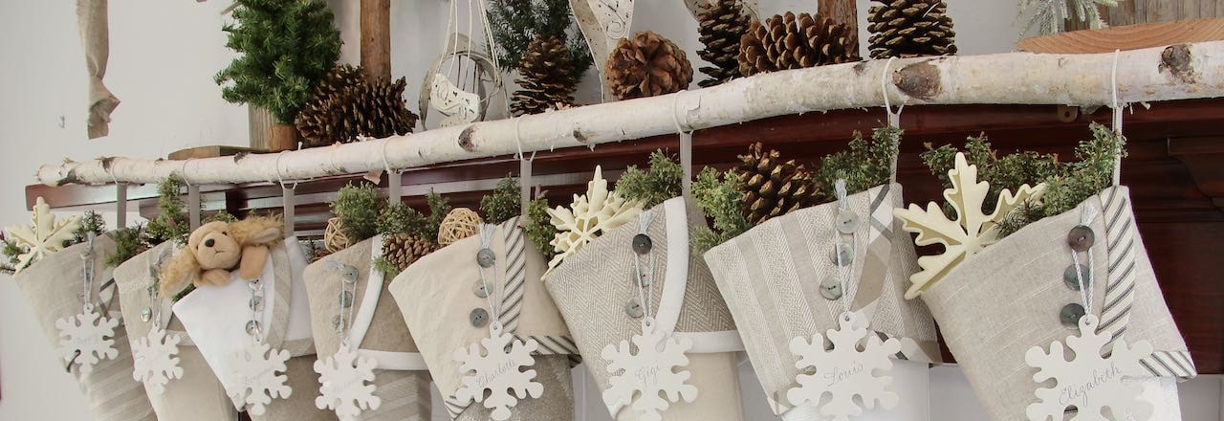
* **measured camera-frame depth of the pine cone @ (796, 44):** 1142 millimetres
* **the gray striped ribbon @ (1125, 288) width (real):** 22 millimetres
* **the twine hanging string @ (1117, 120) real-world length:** 106 millimetres
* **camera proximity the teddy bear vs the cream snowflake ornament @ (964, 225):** the cream snowflake ornament
